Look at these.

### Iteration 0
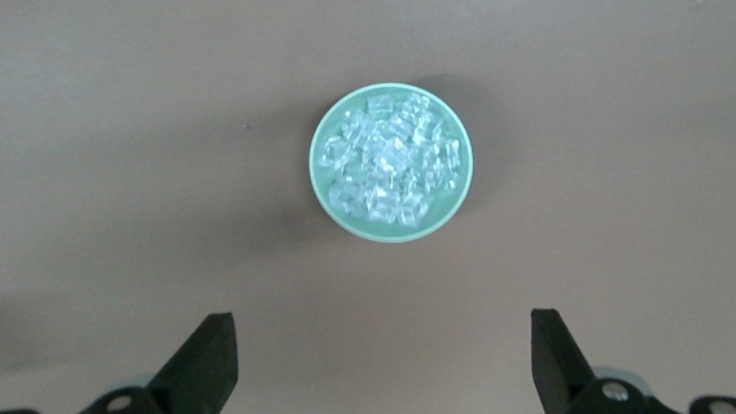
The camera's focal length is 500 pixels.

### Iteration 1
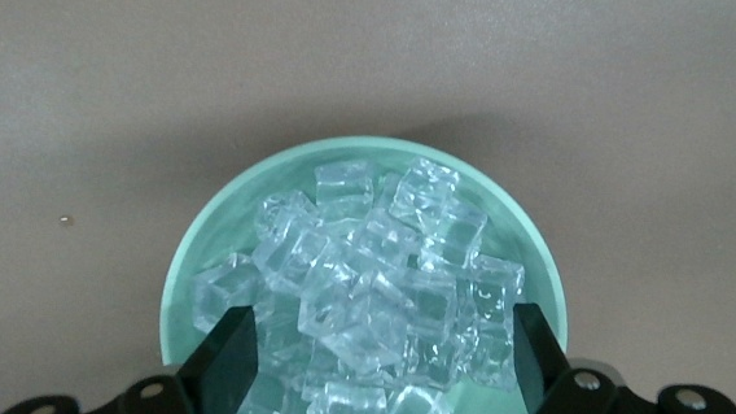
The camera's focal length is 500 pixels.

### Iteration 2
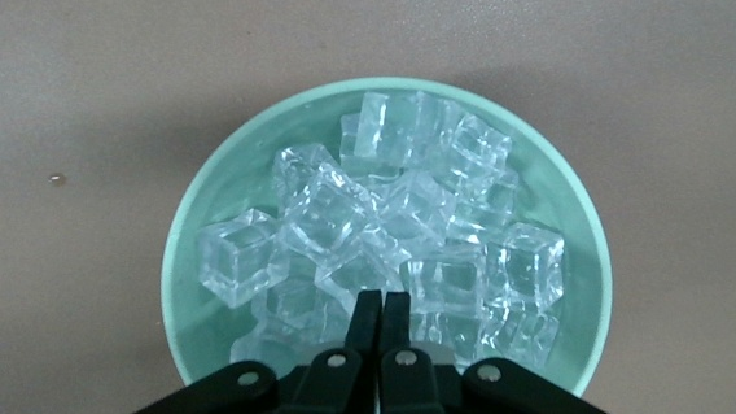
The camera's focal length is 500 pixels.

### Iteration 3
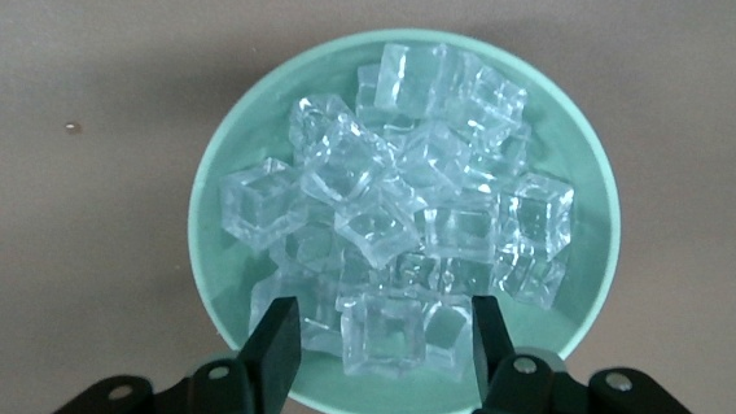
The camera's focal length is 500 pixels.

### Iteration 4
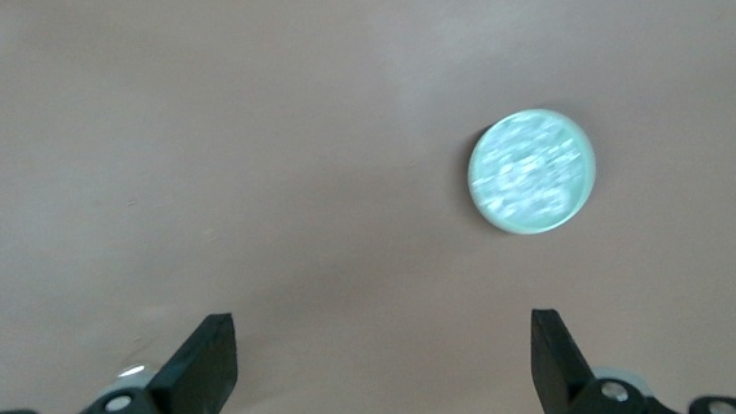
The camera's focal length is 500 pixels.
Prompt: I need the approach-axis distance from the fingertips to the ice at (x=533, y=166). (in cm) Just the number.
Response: 40.2

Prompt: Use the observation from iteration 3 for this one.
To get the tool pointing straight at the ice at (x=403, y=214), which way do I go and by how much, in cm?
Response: right by 0.6, up by 3.3

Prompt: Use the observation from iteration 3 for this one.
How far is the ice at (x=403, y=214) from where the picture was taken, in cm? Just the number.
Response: 16.8

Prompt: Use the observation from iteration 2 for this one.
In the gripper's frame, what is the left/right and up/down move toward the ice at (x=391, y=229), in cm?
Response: right by 0.2, up by 2.9

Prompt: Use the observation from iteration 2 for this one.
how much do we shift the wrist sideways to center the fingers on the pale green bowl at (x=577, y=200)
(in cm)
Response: right by 6.0

